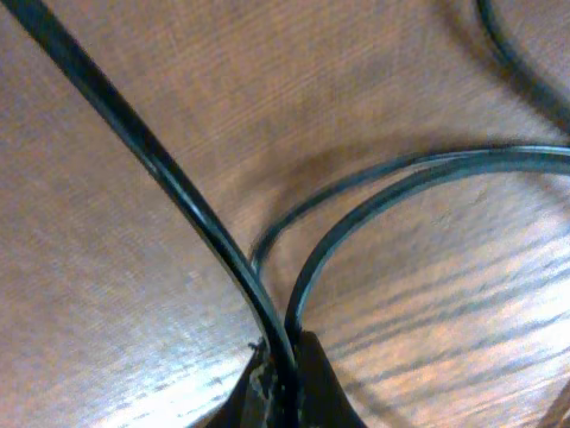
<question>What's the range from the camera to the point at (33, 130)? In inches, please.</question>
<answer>4.0 inches</answer>
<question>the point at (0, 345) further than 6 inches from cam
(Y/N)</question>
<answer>N</answer>
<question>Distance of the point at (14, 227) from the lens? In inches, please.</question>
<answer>4.3 inches</answer>
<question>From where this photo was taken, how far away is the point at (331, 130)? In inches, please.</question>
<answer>3.7 inches</answer>
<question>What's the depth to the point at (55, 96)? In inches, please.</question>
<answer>3.9 inches</answer>
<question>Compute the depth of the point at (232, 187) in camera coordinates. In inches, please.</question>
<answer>4.0 inches</answer>
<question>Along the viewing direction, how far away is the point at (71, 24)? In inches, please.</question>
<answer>3.8 inches</answer>
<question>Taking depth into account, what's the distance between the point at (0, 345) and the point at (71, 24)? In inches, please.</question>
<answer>3.8 inches</answer>
